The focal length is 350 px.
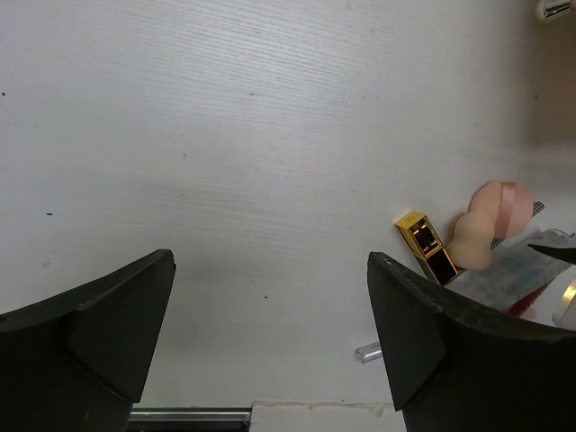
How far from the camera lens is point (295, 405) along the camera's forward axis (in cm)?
35.4

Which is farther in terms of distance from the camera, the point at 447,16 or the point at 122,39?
the point at 447,16

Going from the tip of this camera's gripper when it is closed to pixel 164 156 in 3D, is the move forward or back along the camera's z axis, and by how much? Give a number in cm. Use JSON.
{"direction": "forward", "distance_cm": 13.7}

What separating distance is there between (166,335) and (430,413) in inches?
10.85

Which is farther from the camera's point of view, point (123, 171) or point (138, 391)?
point (123, 171)

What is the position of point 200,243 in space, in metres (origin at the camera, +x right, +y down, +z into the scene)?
(-0.070, 0.021, 0.306)

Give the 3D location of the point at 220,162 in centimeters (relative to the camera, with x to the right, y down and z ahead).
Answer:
(-5.0, -4.8, 29.6)

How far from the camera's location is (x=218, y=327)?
325 mm

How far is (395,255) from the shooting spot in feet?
1.130

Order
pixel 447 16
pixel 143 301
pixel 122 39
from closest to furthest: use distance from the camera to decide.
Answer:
1. pixel 143 301
2. pixel 122 39
3. pixel 447 16

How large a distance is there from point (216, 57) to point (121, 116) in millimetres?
88

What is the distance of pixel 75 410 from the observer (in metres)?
0.081

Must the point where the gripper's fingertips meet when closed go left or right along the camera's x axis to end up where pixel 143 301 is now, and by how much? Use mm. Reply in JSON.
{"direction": "left", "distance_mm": 41}

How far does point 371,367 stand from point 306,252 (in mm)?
148

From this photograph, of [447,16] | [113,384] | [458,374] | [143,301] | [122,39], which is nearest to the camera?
[458,374]

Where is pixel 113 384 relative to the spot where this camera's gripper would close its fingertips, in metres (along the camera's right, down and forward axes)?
(-0.042, 0.030, -0.051)

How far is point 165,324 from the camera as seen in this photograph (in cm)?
31.5

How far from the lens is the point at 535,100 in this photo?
1.116ft

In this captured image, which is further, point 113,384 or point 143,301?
point 143,301

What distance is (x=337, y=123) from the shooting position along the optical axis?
0.308m

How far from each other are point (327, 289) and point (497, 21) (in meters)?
0.290

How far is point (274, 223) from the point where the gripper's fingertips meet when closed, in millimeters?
166

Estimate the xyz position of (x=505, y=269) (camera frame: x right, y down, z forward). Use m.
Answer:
(0.223, 0.050, 0.348)

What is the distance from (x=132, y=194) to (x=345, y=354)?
25.3 cm

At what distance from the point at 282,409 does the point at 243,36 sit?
0.346 metres

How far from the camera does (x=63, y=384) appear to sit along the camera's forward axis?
0.076 m

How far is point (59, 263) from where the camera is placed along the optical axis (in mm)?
288
